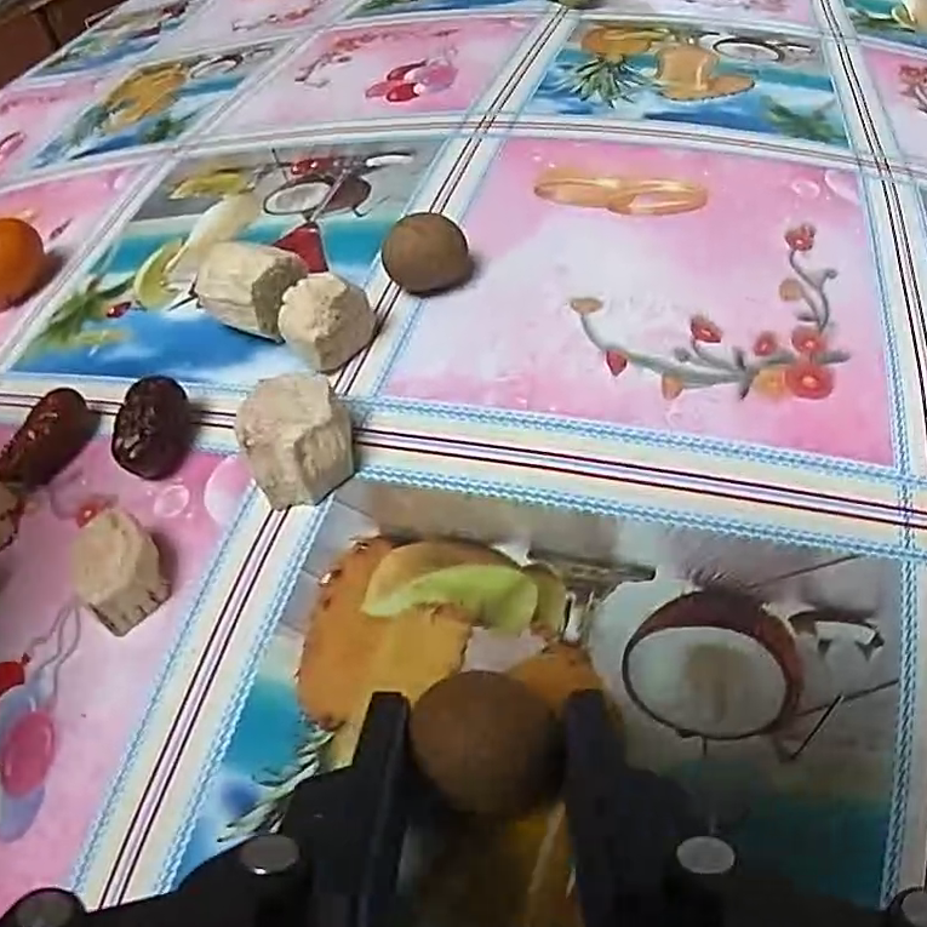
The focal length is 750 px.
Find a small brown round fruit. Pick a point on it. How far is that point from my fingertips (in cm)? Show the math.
Where the fingertips would meet: pixel (486, 735), depth ≈ 12.9 cm
Small brown round fruit: pixel (485, 739), depth ≈ 10.9 cm
Ahead = object depth - fingertip depth = 10.9 - 12.9 = -2.0 cm
Right of the fingertips ≈ 0.0 cm
Down from the fingertips ≈ -0.5 cm
Straight-line distance = √(ahead² + right² + down²) = √((-2.0)² + 0.0² + (-0.5)²) = 2.1 cm
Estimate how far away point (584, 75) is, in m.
0.270
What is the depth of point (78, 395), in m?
0.186
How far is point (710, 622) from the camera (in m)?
0.137
